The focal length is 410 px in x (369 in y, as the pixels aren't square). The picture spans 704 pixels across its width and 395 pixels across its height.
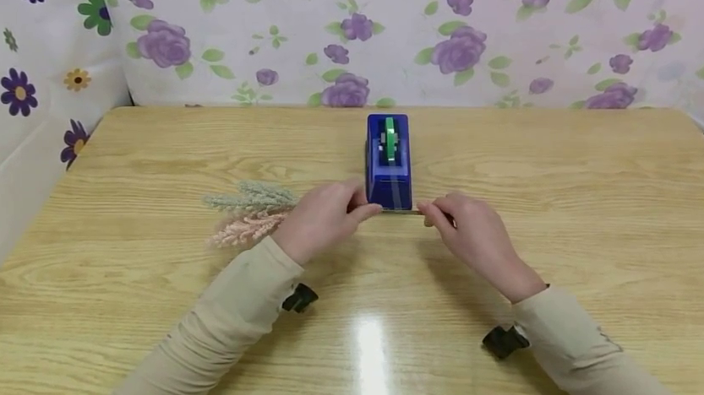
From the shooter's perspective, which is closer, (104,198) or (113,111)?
(104,198)

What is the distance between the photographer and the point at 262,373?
0.44m

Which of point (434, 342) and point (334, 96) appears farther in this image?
point (334, 96)

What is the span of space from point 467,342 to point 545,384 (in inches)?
3.28

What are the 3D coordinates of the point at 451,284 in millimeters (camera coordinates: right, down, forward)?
(118, 114, 504)

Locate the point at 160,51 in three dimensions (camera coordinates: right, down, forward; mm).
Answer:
(-297, -251, 625)

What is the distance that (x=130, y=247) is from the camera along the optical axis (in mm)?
529

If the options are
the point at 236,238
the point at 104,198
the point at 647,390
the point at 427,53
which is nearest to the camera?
the point at 647,390

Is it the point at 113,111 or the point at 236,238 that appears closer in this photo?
the point at 236,238

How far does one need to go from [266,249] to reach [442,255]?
242mm

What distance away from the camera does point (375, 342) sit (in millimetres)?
458

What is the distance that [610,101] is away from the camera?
28.40 inches

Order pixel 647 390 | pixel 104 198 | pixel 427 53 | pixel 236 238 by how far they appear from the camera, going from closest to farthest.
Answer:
pixel 647 390
pixel 236 238
pixel 104 198
pixel 427 53

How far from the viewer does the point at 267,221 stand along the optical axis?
1.518 ft

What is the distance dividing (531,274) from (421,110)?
1.318 feet

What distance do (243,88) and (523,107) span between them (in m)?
0.49

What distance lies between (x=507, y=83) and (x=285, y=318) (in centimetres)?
54.4

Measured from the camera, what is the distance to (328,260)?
524 millimetres

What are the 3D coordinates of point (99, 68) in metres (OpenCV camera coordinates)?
(-0.396, -0.224, 0.632)

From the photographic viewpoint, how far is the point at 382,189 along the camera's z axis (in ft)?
1.71

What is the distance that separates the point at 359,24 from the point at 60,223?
517 millimetres

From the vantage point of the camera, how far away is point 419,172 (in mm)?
624

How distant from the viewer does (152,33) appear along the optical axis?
1.955 feet
